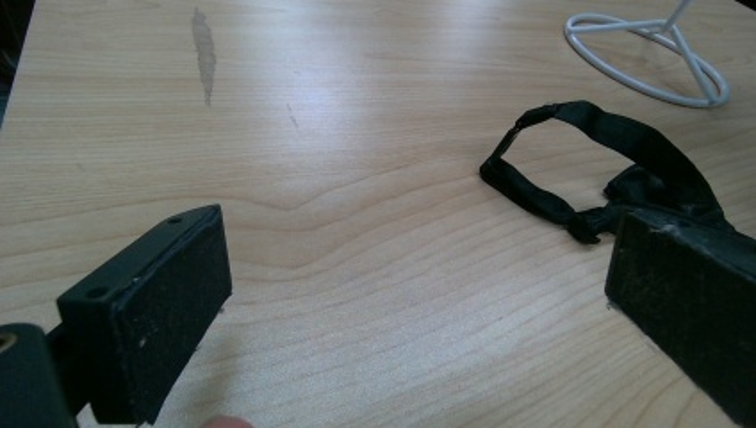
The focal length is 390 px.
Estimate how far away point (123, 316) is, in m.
0.056
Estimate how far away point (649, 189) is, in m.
0.177
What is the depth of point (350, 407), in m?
0.104
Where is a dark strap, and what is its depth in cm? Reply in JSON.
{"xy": [662, 184], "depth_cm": 17.4}
